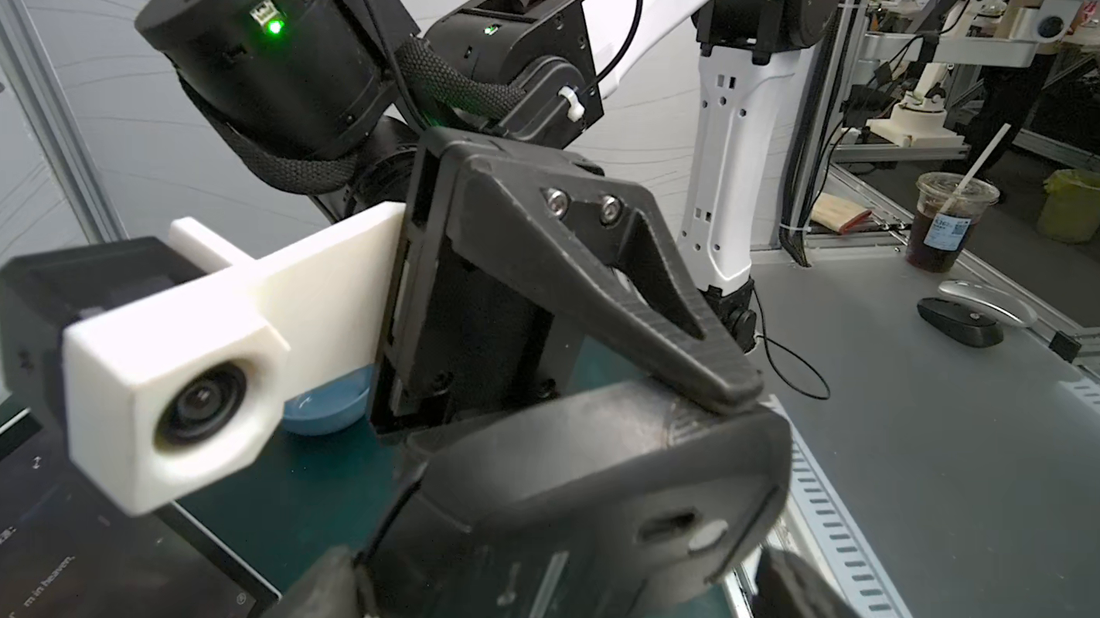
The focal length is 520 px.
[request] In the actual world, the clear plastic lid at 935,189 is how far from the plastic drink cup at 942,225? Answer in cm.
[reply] That's roughly 5.1 centimetres.
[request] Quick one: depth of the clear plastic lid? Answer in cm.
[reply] Around 78.3 centimetres.
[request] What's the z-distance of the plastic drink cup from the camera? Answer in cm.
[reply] Roughly 78.3 centimetres from the viewpoint.
